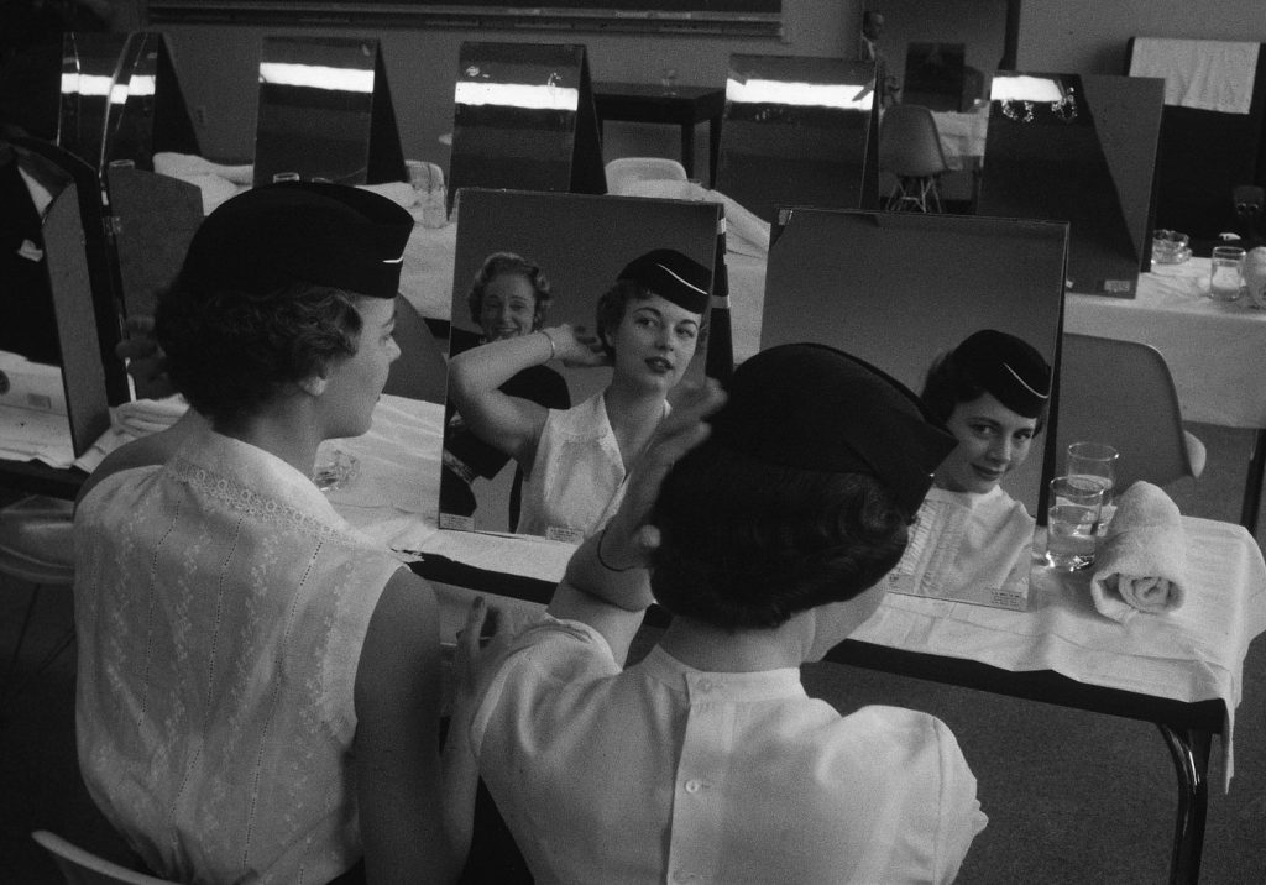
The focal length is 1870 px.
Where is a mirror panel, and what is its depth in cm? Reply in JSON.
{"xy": [576, 291], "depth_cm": 254.0}
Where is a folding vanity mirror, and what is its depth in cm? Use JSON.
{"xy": [920, 304], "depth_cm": 238.2}
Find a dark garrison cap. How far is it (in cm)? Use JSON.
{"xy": [831, 418], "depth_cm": 172.8}
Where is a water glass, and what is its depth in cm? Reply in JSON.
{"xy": [1072, 522], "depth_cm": 241.1}
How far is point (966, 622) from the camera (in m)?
2.305
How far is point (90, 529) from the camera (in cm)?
193.8
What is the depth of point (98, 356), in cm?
282.4
